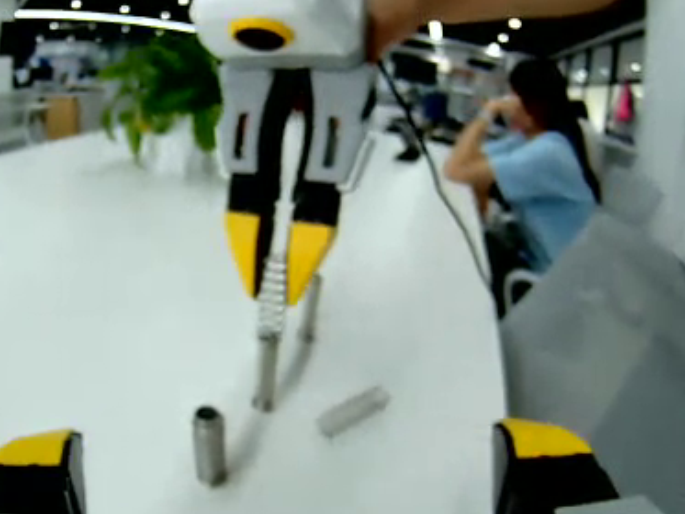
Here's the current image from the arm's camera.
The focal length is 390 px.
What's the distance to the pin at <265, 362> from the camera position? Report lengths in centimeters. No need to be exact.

23 centimetres

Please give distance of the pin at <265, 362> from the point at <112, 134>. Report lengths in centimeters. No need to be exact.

71 centimetres

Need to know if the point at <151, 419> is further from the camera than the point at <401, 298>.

No

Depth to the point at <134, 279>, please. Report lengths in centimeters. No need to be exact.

35 centimetres

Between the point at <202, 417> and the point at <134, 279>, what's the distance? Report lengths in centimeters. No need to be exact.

24 centimetres

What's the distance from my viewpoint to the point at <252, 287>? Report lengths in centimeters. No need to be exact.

21 centimetres

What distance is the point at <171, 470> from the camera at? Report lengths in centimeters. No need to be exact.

18 centimetres

